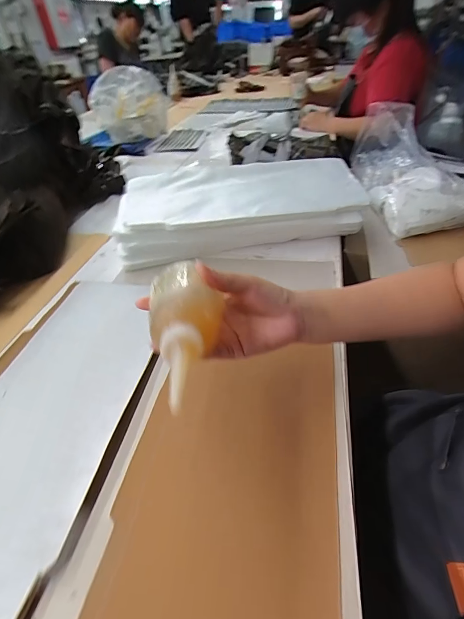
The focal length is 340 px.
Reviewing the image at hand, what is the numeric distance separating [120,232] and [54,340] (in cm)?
20.1

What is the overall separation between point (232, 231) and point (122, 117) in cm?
78.1

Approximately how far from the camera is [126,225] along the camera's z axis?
54.3cm

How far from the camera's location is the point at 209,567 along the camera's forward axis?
28.6cm

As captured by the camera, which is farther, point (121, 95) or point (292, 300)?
point (121, 95)

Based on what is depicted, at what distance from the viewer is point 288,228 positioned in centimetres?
58.1

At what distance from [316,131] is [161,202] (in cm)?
87.7

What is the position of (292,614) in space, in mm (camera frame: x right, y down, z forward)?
(47, 236, 263)

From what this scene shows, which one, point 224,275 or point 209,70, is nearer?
point 224,275

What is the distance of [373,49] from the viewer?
1.260 m

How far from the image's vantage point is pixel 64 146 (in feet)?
2.306

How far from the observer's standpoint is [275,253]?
1.949 ft

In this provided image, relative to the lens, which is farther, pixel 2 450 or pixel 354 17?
pixel 354 17

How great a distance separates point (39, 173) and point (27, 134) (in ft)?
0.226

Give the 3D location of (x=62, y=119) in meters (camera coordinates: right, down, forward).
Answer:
(-0.349, -0.392, 0.699)

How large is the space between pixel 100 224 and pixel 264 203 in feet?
1.354

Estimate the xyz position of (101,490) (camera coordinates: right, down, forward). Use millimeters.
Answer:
(-118, 165, 308)

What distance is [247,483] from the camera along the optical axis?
0.323m

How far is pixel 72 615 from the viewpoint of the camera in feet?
0.832

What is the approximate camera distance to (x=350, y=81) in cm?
138.7

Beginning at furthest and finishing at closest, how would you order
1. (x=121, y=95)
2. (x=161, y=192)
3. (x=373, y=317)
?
1. (x=121, y=95)
2. (x=161, y=192)
3. (x=373, y=317)

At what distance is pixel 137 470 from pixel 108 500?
3.3 centimetres

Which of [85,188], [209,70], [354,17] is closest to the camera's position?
[85,188]
